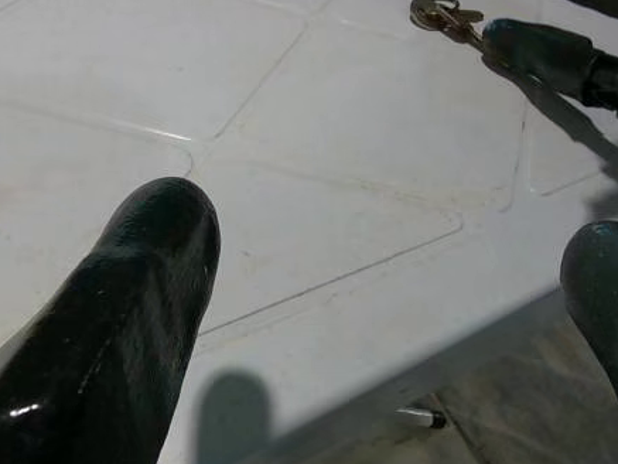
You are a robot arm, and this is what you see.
Straight-line distance, the surface at (389, 176) to the surface at (451, 224): 0.028m.
The surface at (389, 176) sits 0.200m from the camera.
From the camera, the surface at (451, 224) is more distant than the surface at (212, 375) by 0.043m.
In this image, the depth of the surface at (477, 113) is roughly 0.231m.
Looking through the camera, the surface at (566, 53) is about 0.226m away.
Depth-wise, of the surface at (495, 44) and the surface at (283, 123), the nearer is the surface at (283, 123).
